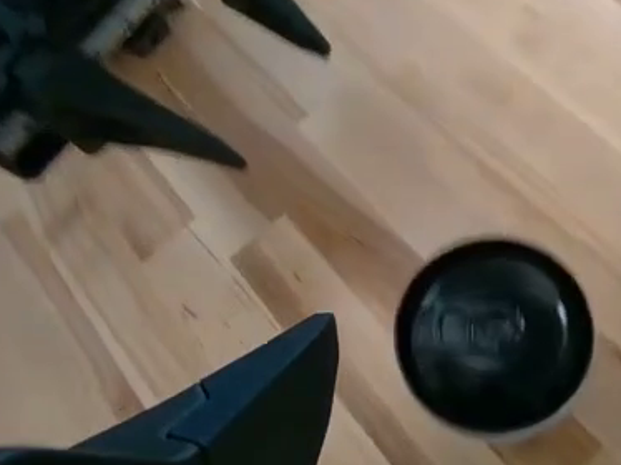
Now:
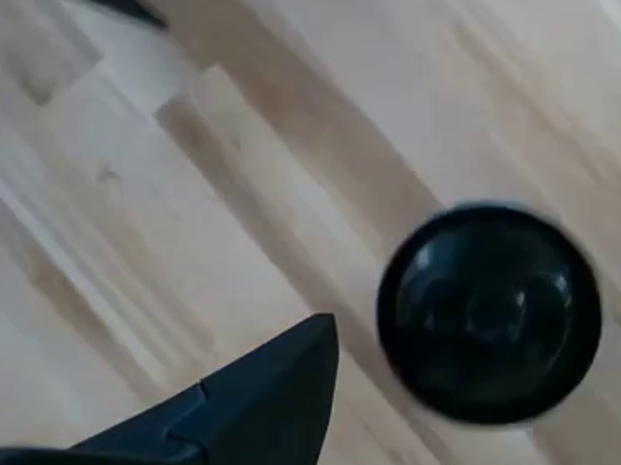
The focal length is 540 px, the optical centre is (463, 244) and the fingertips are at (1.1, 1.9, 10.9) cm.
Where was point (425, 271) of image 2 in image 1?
[438, 301]
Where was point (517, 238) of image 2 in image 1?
[514, 267]
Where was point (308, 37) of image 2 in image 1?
[358, 187]
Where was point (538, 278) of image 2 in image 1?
[535, 298]
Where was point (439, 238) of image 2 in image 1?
[447, 272]
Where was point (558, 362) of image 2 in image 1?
[557, 373]
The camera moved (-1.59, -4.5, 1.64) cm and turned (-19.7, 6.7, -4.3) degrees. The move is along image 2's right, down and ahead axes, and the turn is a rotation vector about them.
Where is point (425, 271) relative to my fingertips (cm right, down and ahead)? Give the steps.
In image 1: (438, 301)
Lens distortion: small
Without the rotation = (438, 301) rotated by (19.7, -6.7, 4.3) degrees = (375, 107)
Parallax in y = 107 - 271 = -164 px
Pixels from centre = 107 - 244 = -137 px
Depth = (focal length · move down - pixels from centre · move ahead) / parallax = (540 · (-4.5) - (-137) · 1.64) / (-164) = (-2430 - (-224.68)) / (-164) = -2205.32 / (-164) = 13.4 cm
Right of the camera = (x - centre x) · depth / focal length = (425 - 463) · 13.4 / 540 = -0.9 cm
Down from the camera = (y - centre y) · depth / focal length = (271 - 244) · 13.4 / 540 = 0.7 cm
From the fingertips = (right, down, depth) - fingertips = (-0.9, 0.7, 13.4) - (1.1, 1.9, 10.9) = (-2.0, -1.2, 2.5) cm
Would closing now pinch that exact spot? no
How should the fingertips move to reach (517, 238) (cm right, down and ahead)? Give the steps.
In image 1: (514, 267)
Lens distortion: small
Without the rotation = (514, 267) rotated by (19.7, -6.7, 4.3) degrees = (456, 78)
Parallax in y = 78 - 238 = -160 px
Pixels from centre = 78 - 244 = -166 px
Depth = (focal length · move down - pixels from centre · move ahead) / parallax = (540 · (-4.5) - (-166) · 1.64) / (-160) = (-2430 - (-272.24)) / (-160) = -2157.76 / (-160) = 13.5 cm
Right of the camera = (x - centre x) · depth / focal length = (517 - 463) · 13.5 / 540 = 1.4 cm
Down from the camera = (y - centre y) · depth / focal length = (238 - 244) · 13.5 / 540 = -0.1 cm
From the fingertips = (right, down, depth) - fingertips = (1.4, -0.1, 13.5) - (1.1, 1.9, 10.9) = (0.3, -2.0, 2.6) cm
Would closing now pinch that exact spot? no
